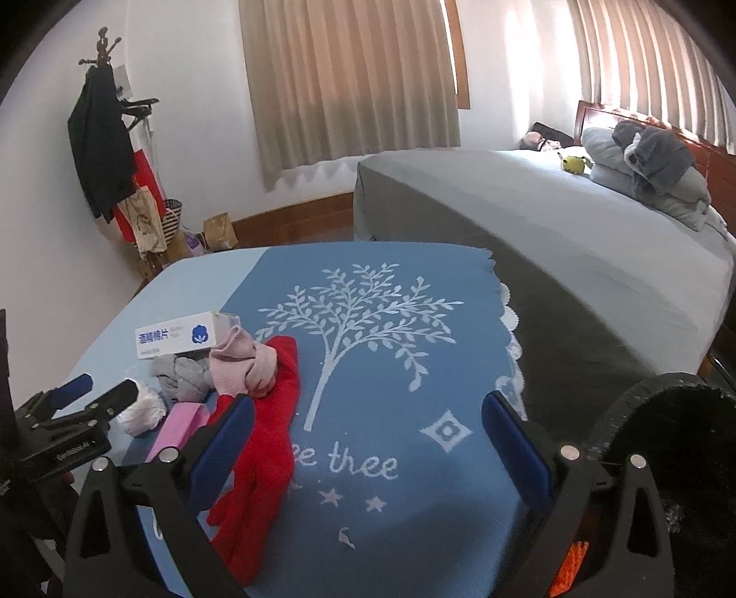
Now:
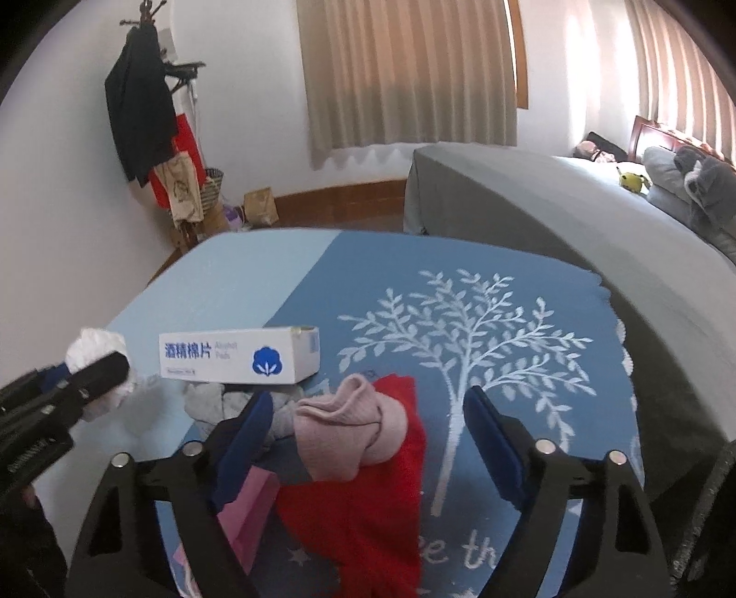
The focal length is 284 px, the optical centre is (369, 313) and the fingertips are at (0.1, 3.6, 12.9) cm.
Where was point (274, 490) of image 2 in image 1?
[205, 418]
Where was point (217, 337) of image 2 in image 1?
[171, 324]
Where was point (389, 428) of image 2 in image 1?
[261, 360]
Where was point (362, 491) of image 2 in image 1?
[255, 412]
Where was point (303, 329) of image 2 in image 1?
[223, 313]
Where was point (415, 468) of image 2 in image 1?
[289, 394]
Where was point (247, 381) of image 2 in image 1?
[189, 349]
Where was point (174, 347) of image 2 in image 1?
[145, 336]
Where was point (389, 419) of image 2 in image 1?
[260, 355]
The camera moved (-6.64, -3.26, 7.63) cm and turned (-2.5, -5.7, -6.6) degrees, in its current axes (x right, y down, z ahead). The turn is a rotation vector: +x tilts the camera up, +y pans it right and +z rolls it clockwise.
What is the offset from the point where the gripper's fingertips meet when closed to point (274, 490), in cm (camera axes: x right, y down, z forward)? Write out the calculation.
Match in image 1: (205, 418)
Lens distortion: too large to triangulate
Estimated depth ≈ 11.9 cm
Right of the camera ≈ -4.8 cm
Down from the camera ≈ 9.1 cm
Offset = (right, down, depth) - fingertips = (-4.8, 9.1, 11.9) - (0.1, 3.6, 12.9) = (-4.9, 5.5, -1.0) cm
Would the fingertips close on that exact spot? no
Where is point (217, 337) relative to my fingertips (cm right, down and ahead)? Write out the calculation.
Match in image 1: (171, 324)
Lens distortion: too large to triangulate
Estimated depth ≈ 14.7 cm
Right of the camera ≈ -8.8 cm
Down from the camera ≈ 1.4 cm
Offset = (right, down, depth) - fingertips = (-8.8, 1.4, 14.7) - (0.1, 3.6, 12.9) = (-8.9, -2.2, 1.8) cm
Would the fingertips close on that exact spot? no
